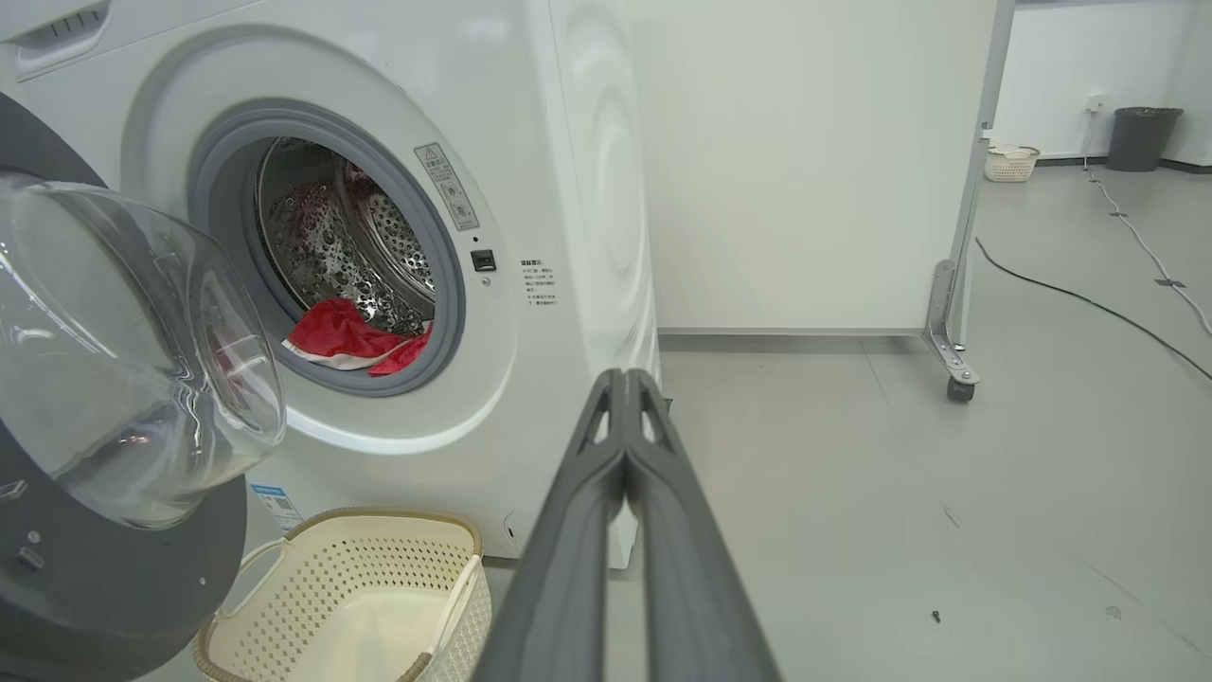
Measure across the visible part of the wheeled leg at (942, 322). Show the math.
Actual size ≈ 22.8 cm
Edge pixels: (934, 278), (959, 402)
Size in pixels = √((959 − 934)² + (402 − 278)²) = 126 px
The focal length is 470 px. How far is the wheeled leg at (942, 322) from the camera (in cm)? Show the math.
Depth = focal length × actual size / size in pixels = 470 × 22.8 / 126 = 85.0 cm
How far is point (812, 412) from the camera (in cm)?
85.1
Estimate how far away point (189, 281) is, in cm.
34.6
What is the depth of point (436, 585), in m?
0.60
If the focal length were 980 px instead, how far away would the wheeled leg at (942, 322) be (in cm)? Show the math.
Depth = focal length × actual size / size in pixels = 980 × 22.8 / 126 = 177.3 cm
